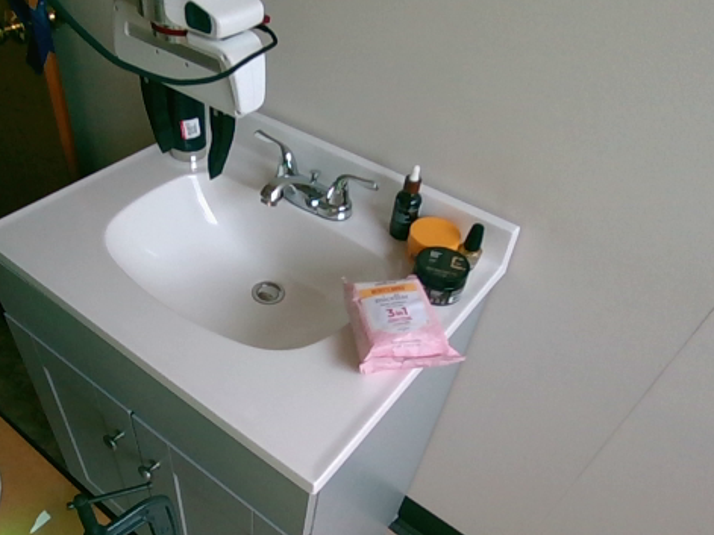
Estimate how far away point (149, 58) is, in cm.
64.0
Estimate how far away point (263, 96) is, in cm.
60.1
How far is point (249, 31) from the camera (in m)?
0.56
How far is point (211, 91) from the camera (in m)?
0.60
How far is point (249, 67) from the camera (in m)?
0.57
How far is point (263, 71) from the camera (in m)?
0.59
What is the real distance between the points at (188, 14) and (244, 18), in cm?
5.2
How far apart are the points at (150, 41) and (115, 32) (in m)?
0.06
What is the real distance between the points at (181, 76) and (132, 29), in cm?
8.1
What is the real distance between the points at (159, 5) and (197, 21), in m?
0.04
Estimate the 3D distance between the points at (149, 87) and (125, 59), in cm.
3.9
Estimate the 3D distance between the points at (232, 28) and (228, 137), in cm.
13.5
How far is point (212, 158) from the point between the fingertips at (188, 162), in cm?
6.2
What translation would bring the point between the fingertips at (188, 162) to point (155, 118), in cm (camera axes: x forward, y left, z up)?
-1.9, 3.6, 4.7
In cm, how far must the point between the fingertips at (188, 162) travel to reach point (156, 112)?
6.6
